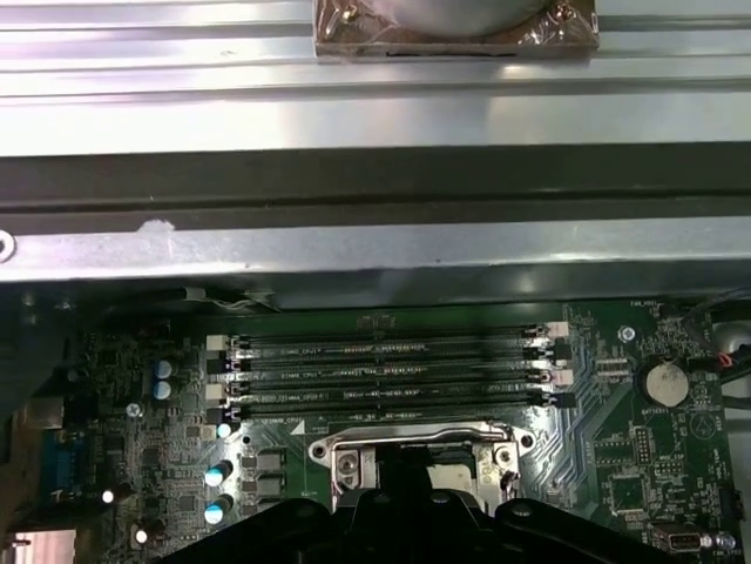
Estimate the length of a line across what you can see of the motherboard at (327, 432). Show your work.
Actual size: about 30.9 cm
Endpoints: (47, 433), (725, 431)
Size in pixels = sqrt((725 - 47)^2 + (433 - 431)^2) = 678 px
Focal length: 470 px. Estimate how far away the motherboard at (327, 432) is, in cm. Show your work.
Depth = focal length * actual size / size in pixels = 470 * 30.9 / 678 = 21.4 cm
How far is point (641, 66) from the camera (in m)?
0.270
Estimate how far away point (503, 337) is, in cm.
21.8
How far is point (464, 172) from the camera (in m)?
0.071
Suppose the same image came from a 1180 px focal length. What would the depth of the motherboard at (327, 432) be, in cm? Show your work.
Depth = focal length * actual size / size in pixels = 1180 * 30.9 / 678 = 53.8 cm
